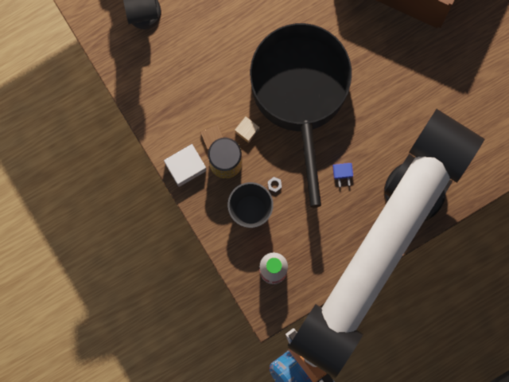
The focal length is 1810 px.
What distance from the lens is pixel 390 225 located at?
315.4 cm

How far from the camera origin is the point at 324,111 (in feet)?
11.915

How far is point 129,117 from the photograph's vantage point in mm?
3635

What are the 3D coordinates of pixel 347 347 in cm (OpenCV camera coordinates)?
(16.4, 27.4, 316.3)

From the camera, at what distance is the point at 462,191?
361.6 centimetres

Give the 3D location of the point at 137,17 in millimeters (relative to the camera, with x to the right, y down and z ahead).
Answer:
(-217, -323, 3370)

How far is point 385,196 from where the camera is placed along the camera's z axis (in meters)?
3.584

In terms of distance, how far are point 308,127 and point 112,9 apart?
486 mm

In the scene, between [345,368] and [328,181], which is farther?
[345,368]

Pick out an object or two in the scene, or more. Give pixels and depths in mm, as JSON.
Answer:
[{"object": "bottle", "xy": [273, 268], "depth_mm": 3467}, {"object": "cup", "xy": [250, 204], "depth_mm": 3609}]

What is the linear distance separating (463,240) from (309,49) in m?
0.784

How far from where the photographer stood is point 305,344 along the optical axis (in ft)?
10.406

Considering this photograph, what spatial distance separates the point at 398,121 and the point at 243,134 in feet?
1.034

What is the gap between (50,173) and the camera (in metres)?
4.228

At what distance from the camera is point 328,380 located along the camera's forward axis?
11.045ft

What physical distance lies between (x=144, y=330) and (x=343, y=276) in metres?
1.093

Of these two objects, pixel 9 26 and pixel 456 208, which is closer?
pixel 456 208

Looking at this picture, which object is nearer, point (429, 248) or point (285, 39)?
point (285, 39)
